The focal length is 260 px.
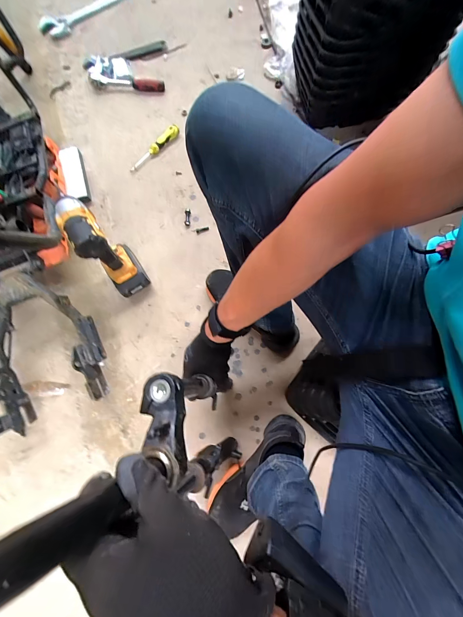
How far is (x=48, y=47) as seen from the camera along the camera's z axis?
95.2cm

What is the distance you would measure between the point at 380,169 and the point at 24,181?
0.865 m

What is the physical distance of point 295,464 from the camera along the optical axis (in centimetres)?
46.5

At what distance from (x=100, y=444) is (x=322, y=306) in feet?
1.963

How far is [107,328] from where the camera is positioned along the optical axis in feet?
2.257

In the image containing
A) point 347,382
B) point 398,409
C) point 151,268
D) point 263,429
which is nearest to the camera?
point 398,409

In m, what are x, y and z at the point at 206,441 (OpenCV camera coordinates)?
(-0.058, 0.310, 0.609)

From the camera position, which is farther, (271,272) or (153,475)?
(271,272)

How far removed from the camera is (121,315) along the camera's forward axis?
69.8 centimetres

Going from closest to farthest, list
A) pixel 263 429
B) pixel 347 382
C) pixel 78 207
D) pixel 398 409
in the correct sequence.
pixel 398 409
pixel 347 382
pixel 78 207
pixel 263 429

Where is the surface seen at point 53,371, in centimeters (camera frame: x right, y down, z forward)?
(-45.2, 16.1, 66.7)

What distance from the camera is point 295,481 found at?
419 mm

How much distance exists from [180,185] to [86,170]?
30.1cm

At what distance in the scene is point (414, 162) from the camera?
7.01 inches

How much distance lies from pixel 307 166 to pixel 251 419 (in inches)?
21.07

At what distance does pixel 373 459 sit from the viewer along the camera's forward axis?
29.8 centimetres

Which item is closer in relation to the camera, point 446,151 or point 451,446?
point 446,151

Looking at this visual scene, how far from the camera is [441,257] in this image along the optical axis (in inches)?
11.14

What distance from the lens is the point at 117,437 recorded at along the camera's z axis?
61.5 centimetres

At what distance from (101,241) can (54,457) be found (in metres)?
0.526

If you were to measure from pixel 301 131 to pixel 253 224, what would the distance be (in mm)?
112

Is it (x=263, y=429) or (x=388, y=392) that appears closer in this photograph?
(x=388, y=392)

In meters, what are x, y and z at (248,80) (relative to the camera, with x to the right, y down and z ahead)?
(0.063, -0.839, 0.963)
